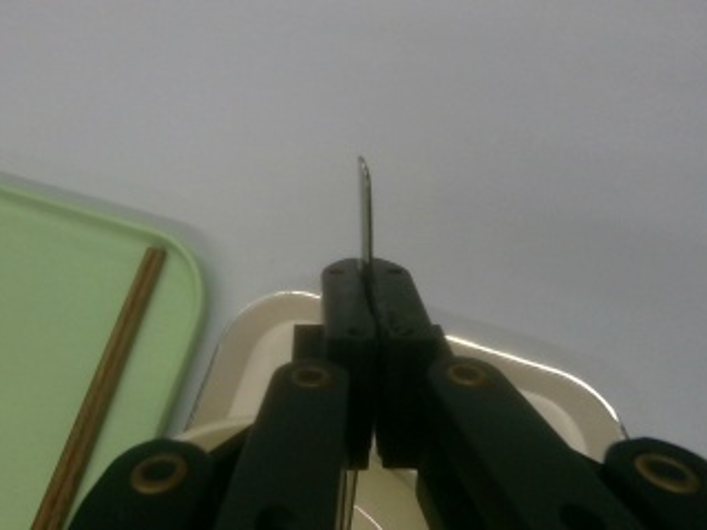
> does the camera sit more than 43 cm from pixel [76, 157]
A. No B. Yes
A
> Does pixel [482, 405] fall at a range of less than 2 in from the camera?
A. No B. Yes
A
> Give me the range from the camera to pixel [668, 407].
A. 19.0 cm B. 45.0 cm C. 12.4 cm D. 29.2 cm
A
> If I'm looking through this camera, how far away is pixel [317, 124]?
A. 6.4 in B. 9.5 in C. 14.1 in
B
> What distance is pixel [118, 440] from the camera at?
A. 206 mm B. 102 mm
A
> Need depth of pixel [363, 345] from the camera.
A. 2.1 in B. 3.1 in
B
